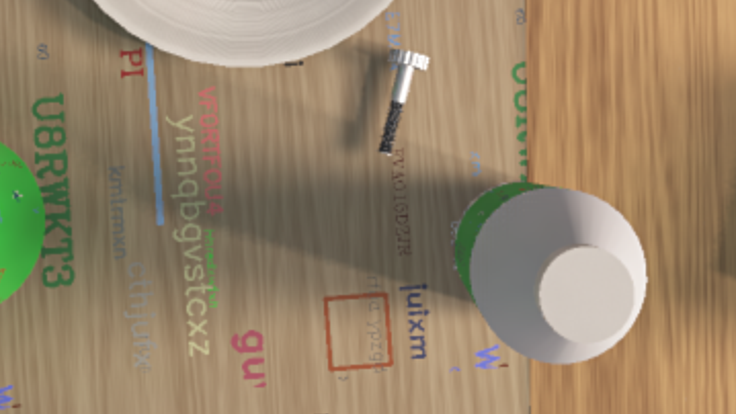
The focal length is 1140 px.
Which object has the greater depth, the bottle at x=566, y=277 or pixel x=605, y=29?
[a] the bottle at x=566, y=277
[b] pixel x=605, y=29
b
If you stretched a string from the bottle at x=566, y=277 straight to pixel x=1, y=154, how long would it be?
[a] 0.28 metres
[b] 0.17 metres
a
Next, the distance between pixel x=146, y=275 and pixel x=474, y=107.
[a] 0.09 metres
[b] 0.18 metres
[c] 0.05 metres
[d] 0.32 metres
b
